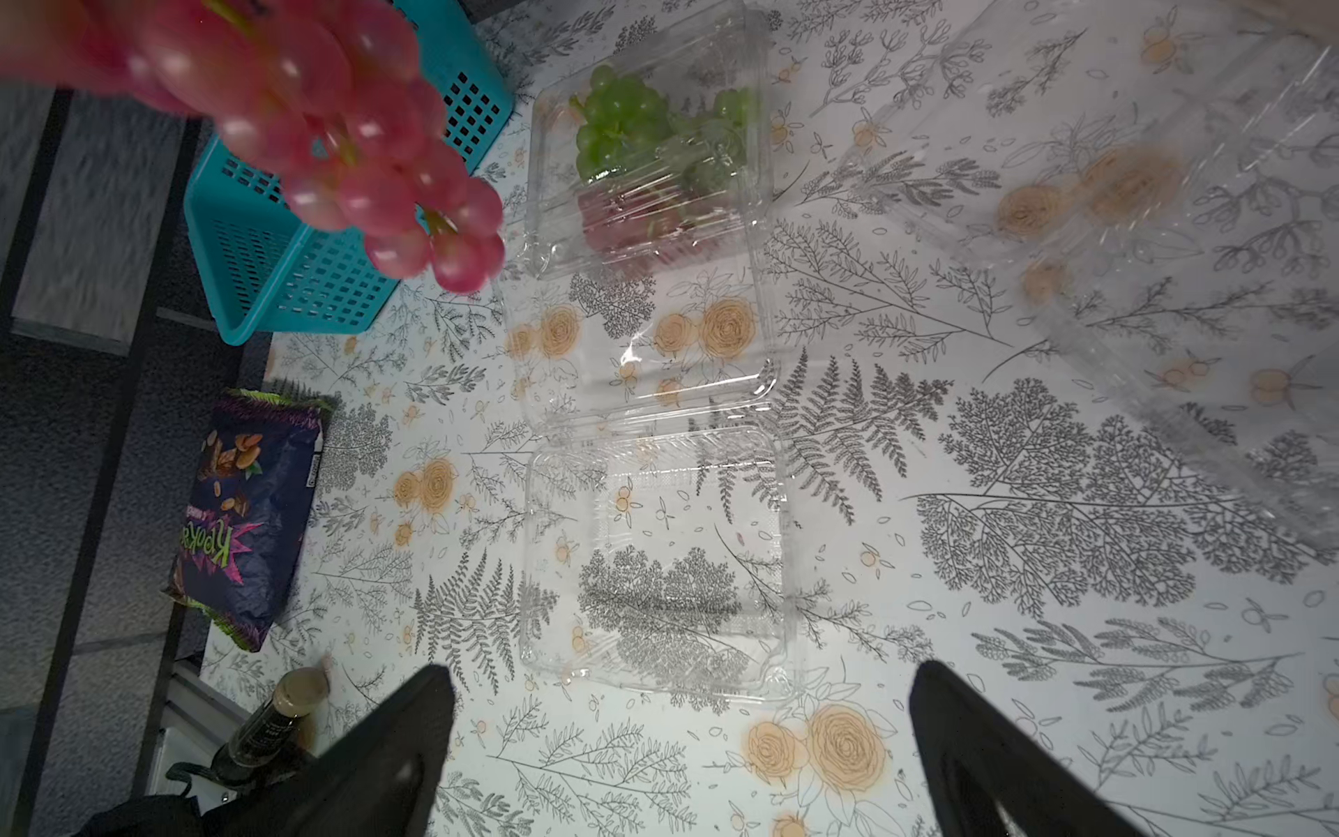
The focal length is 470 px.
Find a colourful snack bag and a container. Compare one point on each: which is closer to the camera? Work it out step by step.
Colourful snack bag: at (253, 489), depth ≈ 47.3 cm
Container: at (634, 300), depth ≈ 35.6 cm
Compare the depths: 35.6 < 47.3
Answer: container
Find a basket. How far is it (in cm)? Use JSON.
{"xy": [290, 277], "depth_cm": 39.5}
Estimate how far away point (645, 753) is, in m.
0.298
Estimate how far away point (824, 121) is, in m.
0.311
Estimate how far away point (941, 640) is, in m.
0.239
